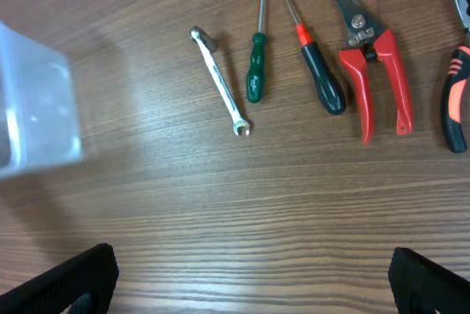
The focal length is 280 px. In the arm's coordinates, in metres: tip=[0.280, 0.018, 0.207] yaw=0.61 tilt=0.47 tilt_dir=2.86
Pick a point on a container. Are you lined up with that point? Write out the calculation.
Container: pixel (27, 121)
Going straight down, the gripper lands at: (316, 175)
Offset right in the image ≈ -0.347 m
Offset up in the image ≈ 0.060 m
Image right, in the arm's axes = (cos(yaw), sin(yaw)) = (cos(0.61), sin(0.61)) = (0.820, 0.573)
Image up, in the arm's axes = (-sin(yaw), cos(yaw)) = (-0.573, 0.820)
Move = offset right × image right + offset up × image up = -0.347 × (0.820, 0.573) + 0.060 × (-0.573, 0.820) = (-0.319, -0.150) m
Goal = tip + move = (0.280, 0.018) + (-0.319, -0.150) = (-0.039, -0.132) m
Length of the move = √((-0.319)² + (-0.150)²) = 0.353 m
Lined up (within 0.02 m)? 0.353 ≥ 0.02, so no
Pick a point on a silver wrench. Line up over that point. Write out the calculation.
Silver wrench: pixel (199, 37)
Going straight down, the gripper lands at: (316, 175)
Offset right in the image ≈ -0.124 m
Offset up in the image ≈ 0.149 m
Image right, in the arm's axes = (cos(yaw), sin(yaw)) = (cos(0.61), sin(0.61)) = (0.820, 0.573)
Image up, in the arm's axes = (-sin(yaw), cos(yaw)) = (-0.573, 0.820)
Move = offset right × image right + offset up × image up = -0.124 × (0.820, 0.573) + 0.149 × (-0.573, 0.820) = (-0.187, 0.051) m
Goal = tip + move = (0.280, 0.018) + (-0.187, 0.051) = (0.093, 0.069) m
Length of the move = √((-0.187)² + 0.051²) = 0.194 m
Lined up to begin with (within 0.02 m)? 0.194 ≥ 0.02, so no
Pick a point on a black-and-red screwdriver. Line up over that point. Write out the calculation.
Black-and-red screwdriver: pixel (329, 90)
Going straight down, the gripper lands at: (316, 175)
Offset right in the image ≈ 0.013 m
Offset up in the image ≈ 0.087 m
Image right, in the arm's axes = (cos(yaw), sin(yaw)) = (cos(0.61), sin(0.61)) = (0.820, 0.573)
Image up, in the arm's axes = (-sin(yaw), cos(yaw)) = (-0.573, 0.820)
Move = offset right × image right + offset up × image up = 0.013 × (0.820, 0.573) + 0.087 × (-0.573, 0.820) = (-0.039, 0.079) m
Goal = tip + move = (0.280, 0.018) + (-0.039, 0.079) = (0.241, 0.097) m
Length of the move = √((-0.039)² + 0.079²) = 0.088 m
Lined up to begin with (within 0.02 m)? 0.088 ≥ 0.02, so no
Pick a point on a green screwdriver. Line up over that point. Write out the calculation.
Green screwdriver: pixel (256, 74)
Going straight down, the gripper lands at: (316, 175)
Offset right in the image ≈ -0.063 m
Offset up in the image ≈ 0.107 m
Image right, in the arm's axes = (cos(yaw), sin(yaw)) = (cos(0.61), sin(0.61)) = (0.820, 0.573)
Image up, in the arm's axes = (-sin(yaw), cos(yaw)) = (-0.573, 0.820)
Move = offset right × image right + offset up × image up = -0.063 × (0.820, 0.573) + 0.107 × (-0.573, 0.820) = (-0.113, 0.052) m
Goal = tip + move = (0.280, 0.018) + (-0.113, 0.052) = (0.167, 0.070) m
Length of the move = √((-0.113)² + 0.052²) = 0.124 m
Lined up to begin with (within 0.02 m)? 0.124 ≥ 0.02, so no
